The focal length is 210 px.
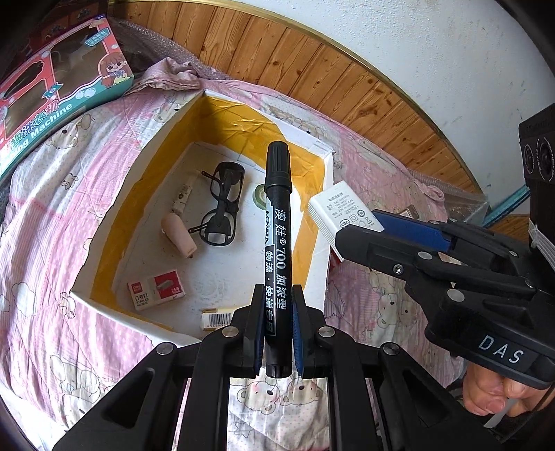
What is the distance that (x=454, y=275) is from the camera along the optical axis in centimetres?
5.7

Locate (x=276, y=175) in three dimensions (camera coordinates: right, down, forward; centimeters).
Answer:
(0.0, -3.4, 12.0)

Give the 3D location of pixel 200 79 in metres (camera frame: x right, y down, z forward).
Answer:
(-0.200, -0.405, 0.422)

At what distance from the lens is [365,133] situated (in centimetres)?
58.8

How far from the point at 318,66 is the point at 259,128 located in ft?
1.03

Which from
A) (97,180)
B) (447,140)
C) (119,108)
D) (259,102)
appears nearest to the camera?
(97,180)

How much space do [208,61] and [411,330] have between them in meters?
0.86

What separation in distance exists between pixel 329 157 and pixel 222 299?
0.850 ft

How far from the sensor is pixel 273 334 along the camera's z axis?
3.84 inches

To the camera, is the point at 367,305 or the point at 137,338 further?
the point at 367,305

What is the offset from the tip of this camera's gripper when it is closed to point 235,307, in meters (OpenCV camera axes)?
(-0.057, 0.063, 0.144)

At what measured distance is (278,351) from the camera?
0.313ft

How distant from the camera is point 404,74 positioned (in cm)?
37.4

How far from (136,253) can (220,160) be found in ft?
0.67

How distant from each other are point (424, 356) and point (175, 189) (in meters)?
0.68

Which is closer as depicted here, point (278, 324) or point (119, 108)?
point (278, 324)

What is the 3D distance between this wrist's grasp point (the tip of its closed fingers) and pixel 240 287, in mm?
173

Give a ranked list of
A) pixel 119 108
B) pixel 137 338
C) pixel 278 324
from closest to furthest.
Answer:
pixel 278 324, pixel 137 338, pixel 119 108

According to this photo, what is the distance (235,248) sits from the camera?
0.31 meters

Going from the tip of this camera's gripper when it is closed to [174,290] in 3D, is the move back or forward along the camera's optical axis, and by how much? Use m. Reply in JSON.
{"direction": "forward", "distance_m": 0.106}

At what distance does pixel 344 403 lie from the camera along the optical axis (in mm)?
45

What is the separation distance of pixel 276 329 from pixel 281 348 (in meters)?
0.01

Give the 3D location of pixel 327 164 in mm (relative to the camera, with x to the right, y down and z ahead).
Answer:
(77, -107, 306)

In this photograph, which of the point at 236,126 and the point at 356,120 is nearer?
the point at 236,126

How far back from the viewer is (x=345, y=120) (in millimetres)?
556

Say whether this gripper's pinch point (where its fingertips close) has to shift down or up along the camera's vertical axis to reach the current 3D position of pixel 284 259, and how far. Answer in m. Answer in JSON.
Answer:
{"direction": "up", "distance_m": 0.022}

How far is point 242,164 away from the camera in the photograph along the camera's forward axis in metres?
0.37
